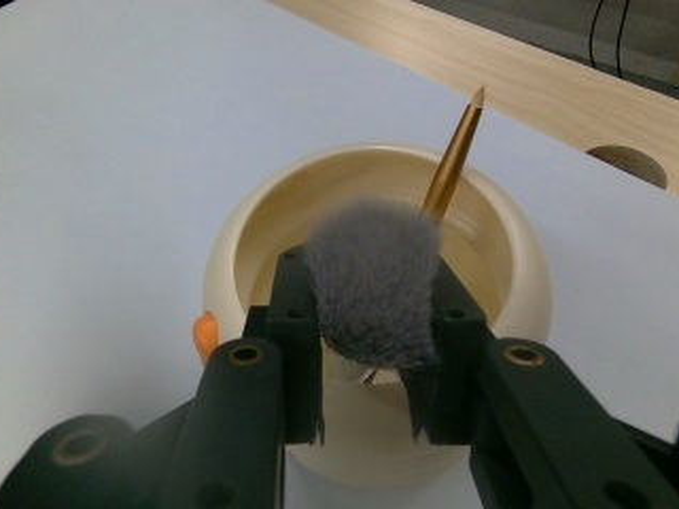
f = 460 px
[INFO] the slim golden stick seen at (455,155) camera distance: 140 millimetres
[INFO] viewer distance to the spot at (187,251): 256 millimetres
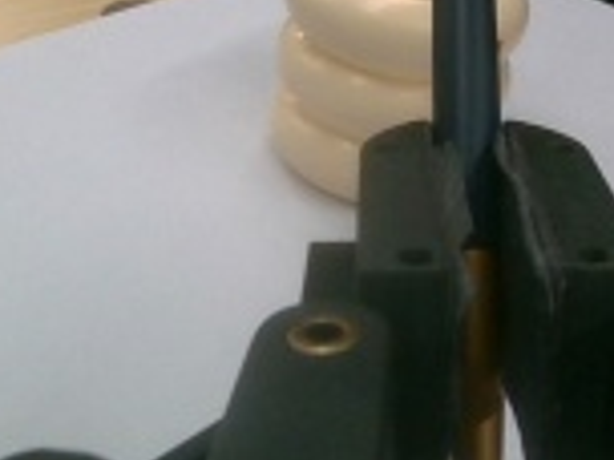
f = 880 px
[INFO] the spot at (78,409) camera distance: 285 millimetres
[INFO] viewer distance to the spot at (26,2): 527 millimetres
